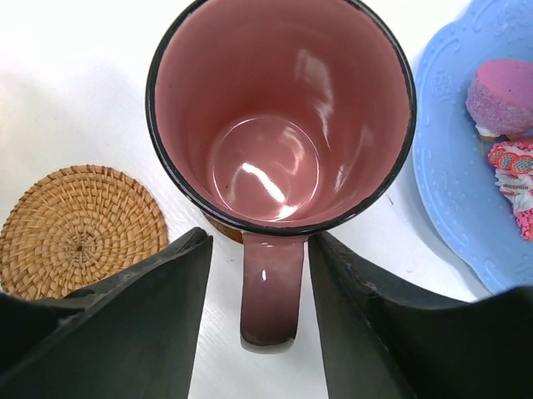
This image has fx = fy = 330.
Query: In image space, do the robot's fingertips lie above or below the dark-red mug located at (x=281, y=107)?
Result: below
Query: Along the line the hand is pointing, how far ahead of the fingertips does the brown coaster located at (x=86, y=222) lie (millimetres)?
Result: 42 mm
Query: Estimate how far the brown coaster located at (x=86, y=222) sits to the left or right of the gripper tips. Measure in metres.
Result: left 0.114 m
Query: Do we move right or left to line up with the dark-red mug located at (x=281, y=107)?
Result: right
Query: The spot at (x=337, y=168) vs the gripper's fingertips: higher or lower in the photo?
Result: higher
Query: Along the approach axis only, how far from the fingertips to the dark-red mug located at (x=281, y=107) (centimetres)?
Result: 5.4 cm
